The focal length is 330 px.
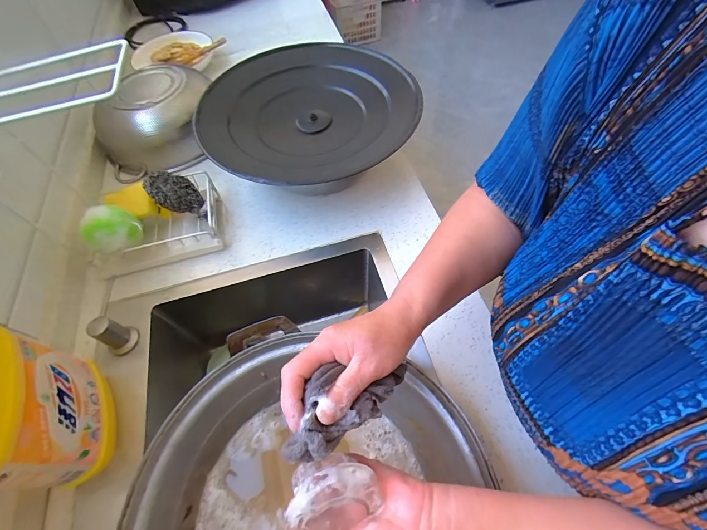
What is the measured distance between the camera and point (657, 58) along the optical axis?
6.78 inches

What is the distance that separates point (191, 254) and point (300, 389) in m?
0.38

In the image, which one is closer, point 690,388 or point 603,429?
point 690,388

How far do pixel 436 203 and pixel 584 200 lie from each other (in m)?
1.56

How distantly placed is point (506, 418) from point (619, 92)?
346 mm

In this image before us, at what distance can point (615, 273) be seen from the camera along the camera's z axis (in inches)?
7.59

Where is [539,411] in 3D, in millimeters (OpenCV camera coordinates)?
(152, 120, 272)

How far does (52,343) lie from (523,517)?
0.58 m

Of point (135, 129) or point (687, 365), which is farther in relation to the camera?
point (135, 129)

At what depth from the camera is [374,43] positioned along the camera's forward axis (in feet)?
7.59

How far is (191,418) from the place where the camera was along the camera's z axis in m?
0.41

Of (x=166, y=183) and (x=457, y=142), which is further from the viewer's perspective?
(x=457, y=142)

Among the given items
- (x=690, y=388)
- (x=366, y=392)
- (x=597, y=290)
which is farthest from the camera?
(x=366, y=392)

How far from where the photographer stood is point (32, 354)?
0.34 m

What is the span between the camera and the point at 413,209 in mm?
563

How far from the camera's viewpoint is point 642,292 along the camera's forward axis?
0.607 feet

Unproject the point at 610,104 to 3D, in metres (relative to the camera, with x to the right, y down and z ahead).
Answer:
(0.151, -0.094, 0.195)

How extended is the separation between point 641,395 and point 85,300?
0.68 m

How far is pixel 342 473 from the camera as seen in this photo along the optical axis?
0.24 metres

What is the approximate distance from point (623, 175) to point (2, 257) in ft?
2.05

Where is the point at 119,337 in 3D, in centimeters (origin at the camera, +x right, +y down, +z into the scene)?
(-32.1, 9.9, 45.7)

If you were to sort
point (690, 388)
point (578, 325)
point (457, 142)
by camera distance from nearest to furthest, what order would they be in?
point (690, 388), point (578, 325), point (457, 142)

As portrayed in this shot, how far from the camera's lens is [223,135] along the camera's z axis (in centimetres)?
50.9
